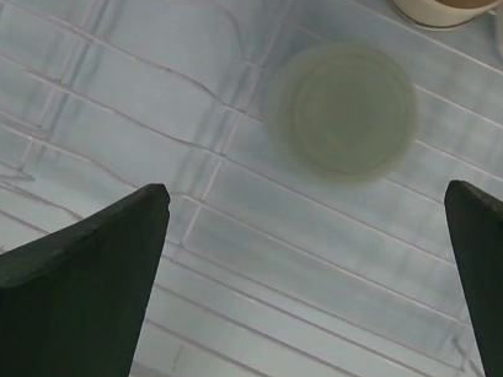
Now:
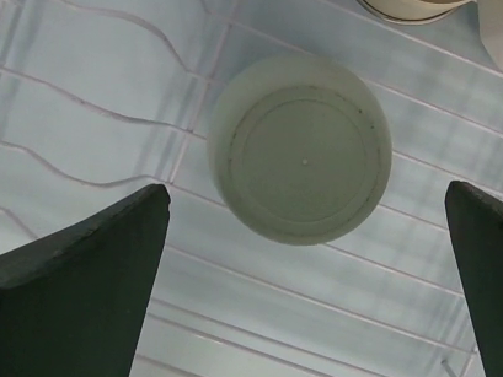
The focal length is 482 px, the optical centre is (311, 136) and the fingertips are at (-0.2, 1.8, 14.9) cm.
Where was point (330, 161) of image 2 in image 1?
[370, 114]
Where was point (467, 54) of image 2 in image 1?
[485, 59]
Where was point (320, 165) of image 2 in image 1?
[362, 117]
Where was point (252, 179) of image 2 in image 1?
[309, 129]
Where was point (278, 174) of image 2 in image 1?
[329, 123]
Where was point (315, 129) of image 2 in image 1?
[360, 89]
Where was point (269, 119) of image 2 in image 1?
[325, 78]
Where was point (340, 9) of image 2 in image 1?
[377, 15]
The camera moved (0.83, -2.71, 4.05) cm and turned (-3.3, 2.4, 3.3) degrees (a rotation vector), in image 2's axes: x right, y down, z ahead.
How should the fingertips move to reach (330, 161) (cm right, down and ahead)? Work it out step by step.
In image 1: (370, 114)
Lens distortion: small
Corrected for the turn = (370, 114) rotated by (3.3, -2.4, -3.3) degrees = (348, 83)
Parallax in y = 83 - 161 = -78 px
Pixels from centre = 83 - 136 = -53 px
Depth = (focal length * move down - pixels from centre * move ahead) / parallax = (482 * (-2.71) - (-53) * 4.05) / (-78) = (-1306.22 - (-214.65)) / (-78) = -1091.57 / (-78) = 14.0 cm
Right of the camera = (x - centre x) * depth / focal length = (330 - 311) * 14.0 / 482 = 0.6 cm
Down from the camera = (y - centre y) * depth / focal length = (161 - 136) * 14.0 / 482 = 0.7 cm
Offset = (right, down, depth) - fingertips = (0.6, 0.7, 14.0) - (-0.2, 1.8, 14.9) = (0.8, -1.1, -0.9) cm
Would closing now pinch that exact spot? maybe
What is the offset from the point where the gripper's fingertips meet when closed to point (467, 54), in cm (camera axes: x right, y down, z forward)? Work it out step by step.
In image 1: (485, 59)
Lens distortion: small
Corrected for the turn = (485, 59) rotated by (3.3, -2.4, -3.3) degrees = (459, 22)
Parallax in y = 22 - 54 = -32 px
Pixels from centre = 22 - 136 = -114 px
Depth = (focal length * move down - pixels from centre * move ahead) / parallax = (482 * (-2.71) - (-114) * 4.05) / (-32) = (-1306.22 - (-461.7)) / (-32) = -844.52 / (-32) = 26.4 cm
Right of the camera = (x - centre x) * depth / focal length = (467 - 311) * 26.4 / 482 = 8.5 cm
Down from the camera = (y - centre y) * depth / focal length = (54 - 136) * 26.4 / 482 = -4.5 cm
Offset = (right, down, depth) - fingertips = (8.5, -4.5, 26.4) - (-0.2, 1.8, 14.9) = (8.7, -6.3, 11.5) cm
Would closing now pinch that exact spot? no
